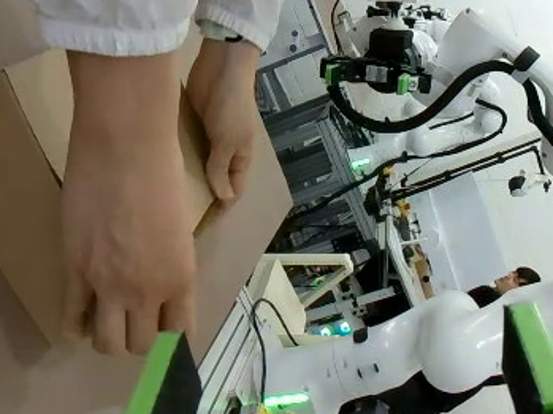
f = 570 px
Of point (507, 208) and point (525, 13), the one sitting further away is point (525, 13).
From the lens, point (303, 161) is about 3.07 m away.
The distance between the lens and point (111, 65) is 0.29 m.
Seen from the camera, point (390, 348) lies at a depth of 0.88 m.
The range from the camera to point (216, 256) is 0.70 m.
